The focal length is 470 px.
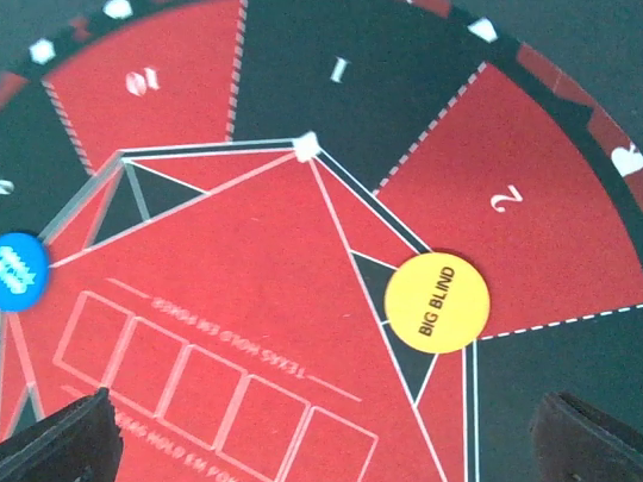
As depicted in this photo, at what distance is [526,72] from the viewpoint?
0.770 ft

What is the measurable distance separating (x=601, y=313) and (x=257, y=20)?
9.27 inches

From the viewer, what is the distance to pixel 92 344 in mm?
262

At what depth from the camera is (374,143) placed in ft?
0.804

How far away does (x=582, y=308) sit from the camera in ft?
0.705

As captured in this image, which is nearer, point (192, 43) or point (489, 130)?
point (489, 130)

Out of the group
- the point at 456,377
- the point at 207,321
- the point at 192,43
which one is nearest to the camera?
the point at 456,377

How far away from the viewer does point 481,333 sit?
8.75 inches

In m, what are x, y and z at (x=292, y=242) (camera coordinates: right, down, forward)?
(-0.016, 0.001, 0.247)

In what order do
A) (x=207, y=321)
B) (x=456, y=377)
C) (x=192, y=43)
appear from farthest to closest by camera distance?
(x=192, y=43) > (x=207, y=321) > (x=456, y=377)

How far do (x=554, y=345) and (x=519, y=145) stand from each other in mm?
97

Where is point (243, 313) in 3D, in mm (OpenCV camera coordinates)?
(-42, 39, 247)

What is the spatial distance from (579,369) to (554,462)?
14.8cm

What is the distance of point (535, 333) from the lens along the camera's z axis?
0.713ft

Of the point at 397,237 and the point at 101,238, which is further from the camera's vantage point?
the point at 101,238

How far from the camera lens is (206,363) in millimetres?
247

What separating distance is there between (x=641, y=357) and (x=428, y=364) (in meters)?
0.093

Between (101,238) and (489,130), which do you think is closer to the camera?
(489,130)

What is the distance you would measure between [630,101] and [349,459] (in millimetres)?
220

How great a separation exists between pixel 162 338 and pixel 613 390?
0.736 feet

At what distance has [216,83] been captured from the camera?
0.881 ft

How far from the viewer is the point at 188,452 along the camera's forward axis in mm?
243

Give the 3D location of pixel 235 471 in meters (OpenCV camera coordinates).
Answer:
(-0.045, 0.120, 0.236)
